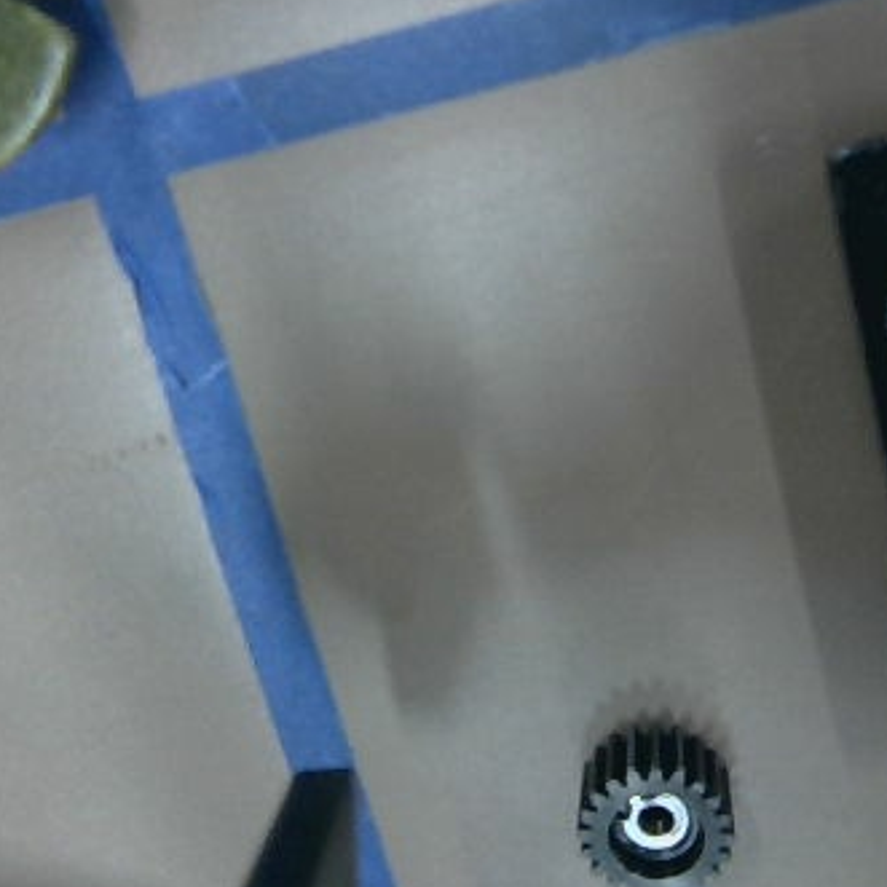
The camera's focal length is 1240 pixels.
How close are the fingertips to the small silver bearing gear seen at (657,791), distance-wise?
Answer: 0.026 m from the fingertips.
